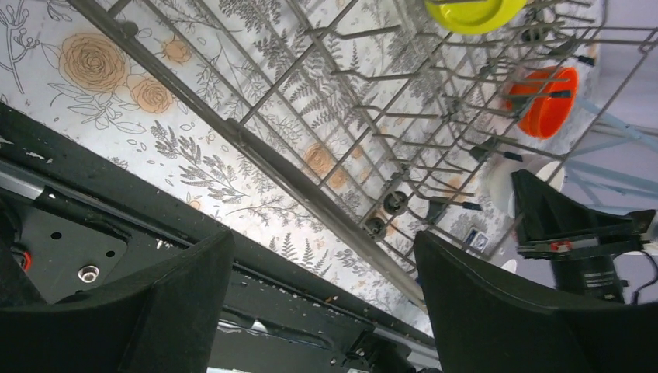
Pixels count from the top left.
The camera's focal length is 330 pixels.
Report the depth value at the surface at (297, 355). Somewhere near 486 millimeters.
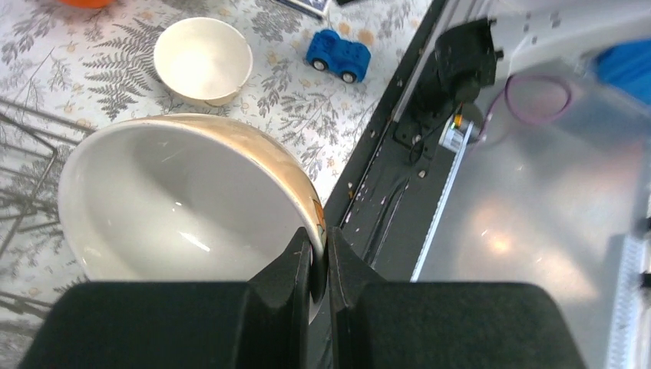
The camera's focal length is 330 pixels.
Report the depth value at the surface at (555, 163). Somewhere near 576 millimeters.
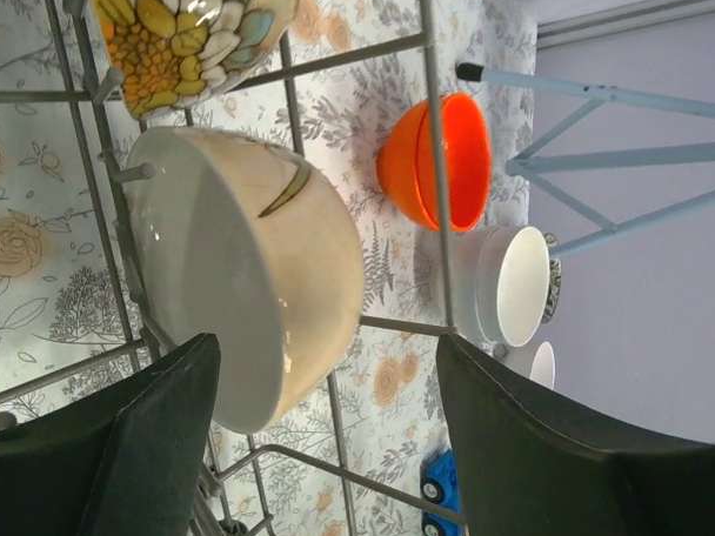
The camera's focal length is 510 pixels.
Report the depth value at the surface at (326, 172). Somewhere near 387 millimeters.
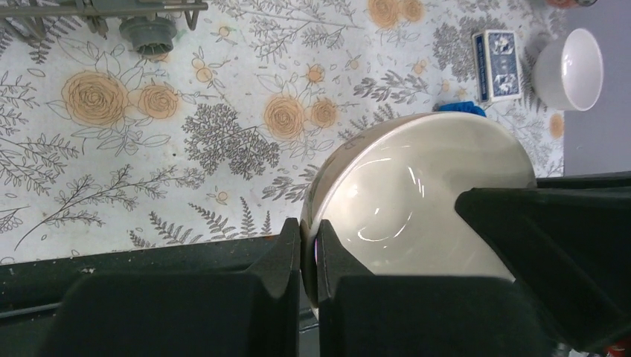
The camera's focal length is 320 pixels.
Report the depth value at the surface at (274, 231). Somewhere near 295 millimeters.
